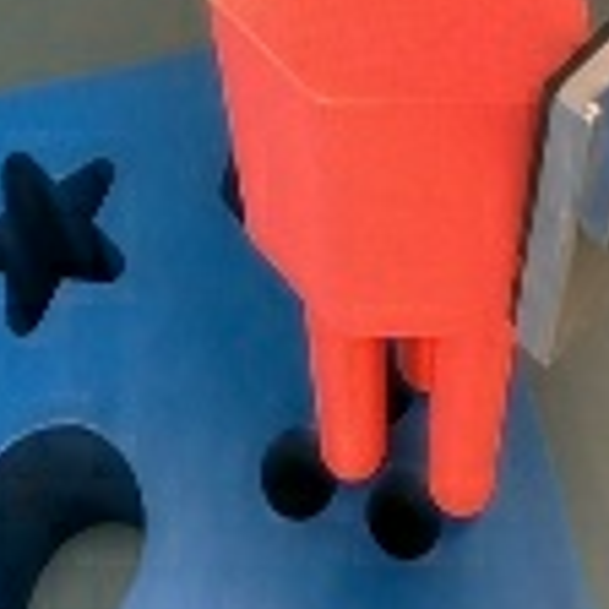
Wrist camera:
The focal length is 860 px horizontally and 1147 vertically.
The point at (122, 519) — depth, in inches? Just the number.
9.9
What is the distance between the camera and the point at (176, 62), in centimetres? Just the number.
26.1
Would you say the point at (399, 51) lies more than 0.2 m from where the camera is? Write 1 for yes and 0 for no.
0
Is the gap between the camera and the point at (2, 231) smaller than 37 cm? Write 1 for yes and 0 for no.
1
